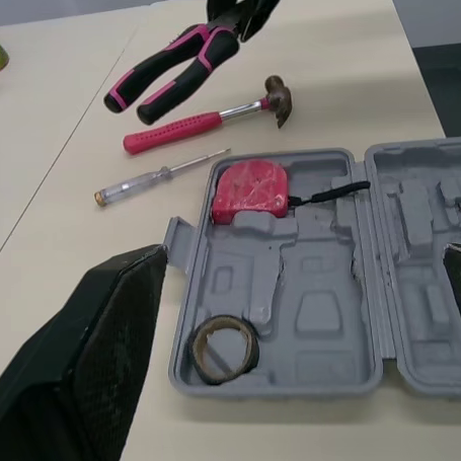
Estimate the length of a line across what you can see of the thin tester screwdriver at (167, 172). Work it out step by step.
Actual size ≈ 13.1 cm
Edges: (95, 200), (229, 148)
Apparent size = √((229 − 95)² + (200 − 148)²) = 144 px
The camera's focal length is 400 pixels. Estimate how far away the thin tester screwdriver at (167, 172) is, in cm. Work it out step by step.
Depth = focal length × actual size / apparent size = 400 × 13.1 / 144 = 36.4 cm
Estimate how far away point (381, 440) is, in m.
0.20
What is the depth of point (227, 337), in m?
0.24
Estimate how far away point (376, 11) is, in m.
0.54
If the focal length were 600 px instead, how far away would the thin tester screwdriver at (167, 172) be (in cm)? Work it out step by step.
Depth = focal length × actual size / apparent size = 600 × 13.1 / 144 = 54.6 cm
